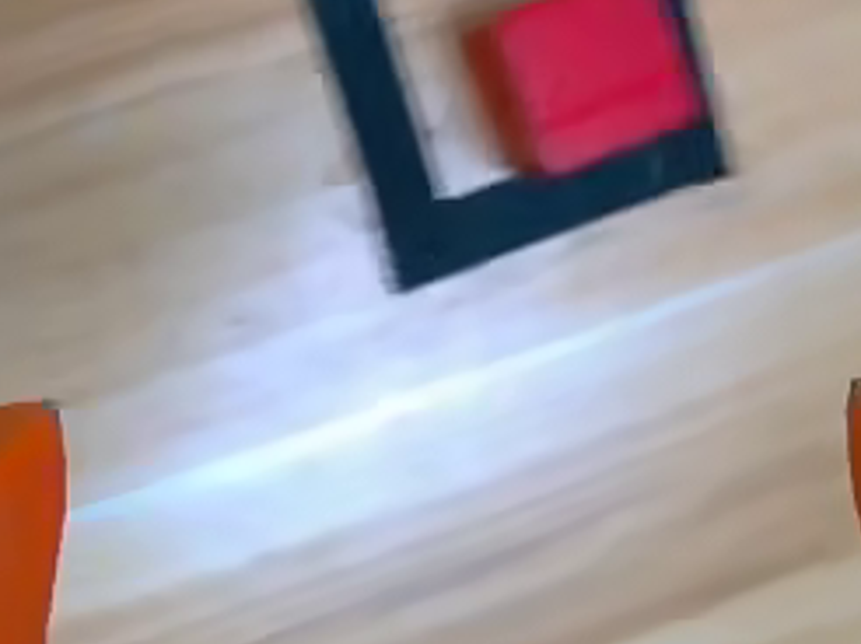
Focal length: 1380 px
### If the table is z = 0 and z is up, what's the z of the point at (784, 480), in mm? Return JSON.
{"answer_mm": 0}

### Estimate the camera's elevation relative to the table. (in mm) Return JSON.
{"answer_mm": 363}

